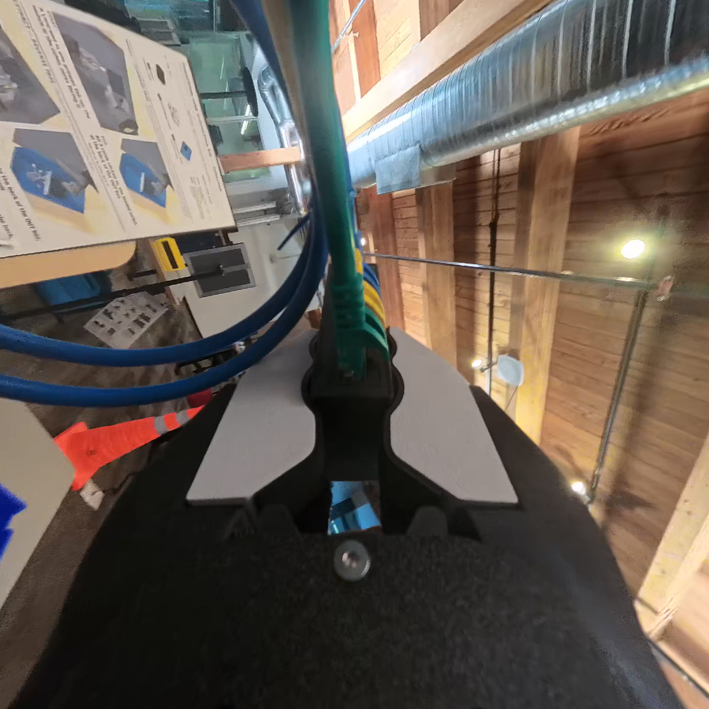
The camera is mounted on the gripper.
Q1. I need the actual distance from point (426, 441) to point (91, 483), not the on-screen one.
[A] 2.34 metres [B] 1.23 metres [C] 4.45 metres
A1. [A]

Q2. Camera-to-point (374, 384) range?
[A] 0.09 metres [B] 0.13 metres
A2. [A]

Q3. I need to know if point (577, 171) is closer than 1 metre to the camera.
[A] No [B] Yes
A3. [A]

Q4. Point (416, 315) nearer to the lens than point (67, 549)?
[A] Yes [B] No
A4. [B]

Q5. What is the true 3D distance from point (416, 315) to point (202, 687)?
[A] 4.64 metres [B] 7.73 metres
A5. [A]

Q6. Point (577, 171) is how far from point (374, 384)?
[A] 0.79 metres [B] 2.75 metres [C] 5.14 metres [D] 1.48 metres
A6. [B]

